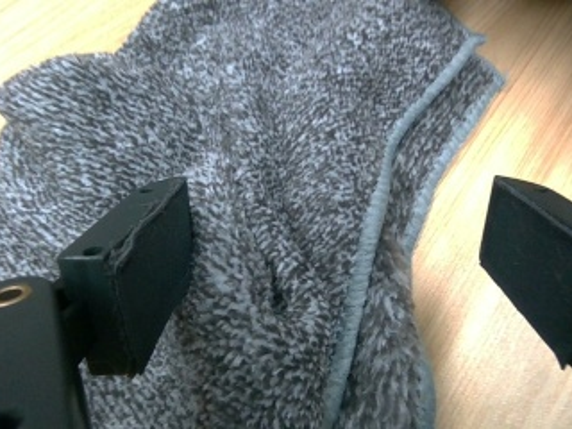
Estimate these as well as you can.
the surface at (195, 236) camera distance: 117 millimetres
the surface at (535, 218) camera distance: 78 millimetres
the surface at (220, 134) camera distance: 151 millimetres
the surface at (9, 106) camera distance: 145 millimetres
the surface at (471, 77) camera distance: 164 millimetres
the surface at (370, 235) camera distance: 128 millimetres
